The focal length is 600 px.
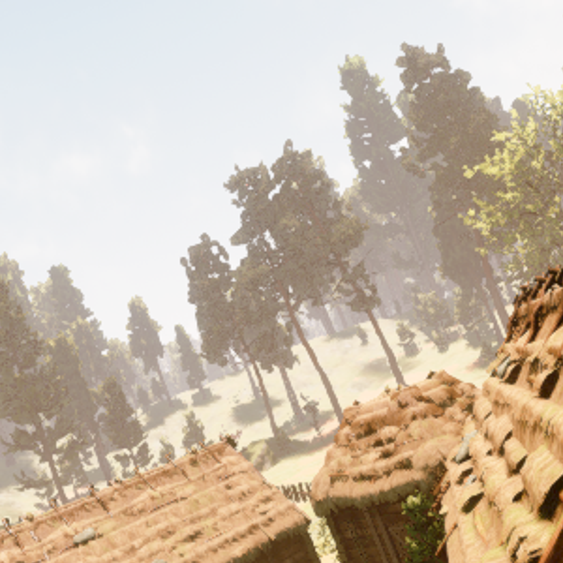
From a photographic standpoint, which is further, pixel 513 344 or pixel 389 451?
pixel 389 451

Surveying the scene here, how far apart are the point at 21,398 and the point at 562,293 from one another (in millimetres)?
72922

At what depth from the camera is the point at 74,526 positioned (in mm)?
23496

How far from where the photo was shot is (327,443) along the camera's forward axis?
6727 cm

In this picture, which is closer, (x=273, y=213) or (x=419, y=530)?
(x=419, y=530)

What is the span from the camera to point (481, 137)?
2981 inches

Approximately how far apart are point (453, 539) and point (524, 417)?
3.55 meters

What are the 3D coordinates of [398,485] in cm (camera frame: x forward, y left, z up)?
(1973, -392, -693)

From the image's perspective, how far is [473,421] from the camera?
1769 centimetres

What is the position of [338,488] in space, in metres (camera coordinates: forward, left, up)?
(21.66, -2.10, -7.79)

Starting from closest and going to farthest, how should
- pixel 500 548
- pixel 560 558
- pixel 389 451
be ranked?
pixel 560 558 < pixel 500 548 < pixel 389 451

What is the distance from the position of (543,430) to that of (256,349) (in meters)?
64.9

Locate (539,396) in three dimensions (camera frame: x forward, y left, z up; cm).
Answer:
(1044, -445, -206)

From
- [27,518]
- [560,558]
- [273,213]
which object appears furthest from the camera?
[273,213]

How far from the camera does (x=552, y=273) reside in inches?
541

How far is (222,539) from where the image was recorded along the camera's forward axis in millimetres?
23887

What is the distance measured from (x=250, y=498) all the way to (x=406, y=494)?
9.37 metres

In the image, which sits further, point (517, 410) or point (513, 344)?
point (513, 344)

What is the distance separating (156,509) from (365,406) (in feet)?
33.9

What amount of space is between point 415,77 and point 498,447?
7694cm

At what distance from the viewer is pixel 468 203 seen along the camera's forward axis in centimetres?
7832

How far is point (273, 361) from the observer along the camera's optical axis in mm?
77232

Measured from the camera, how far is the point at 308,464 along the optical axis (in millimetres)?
58011
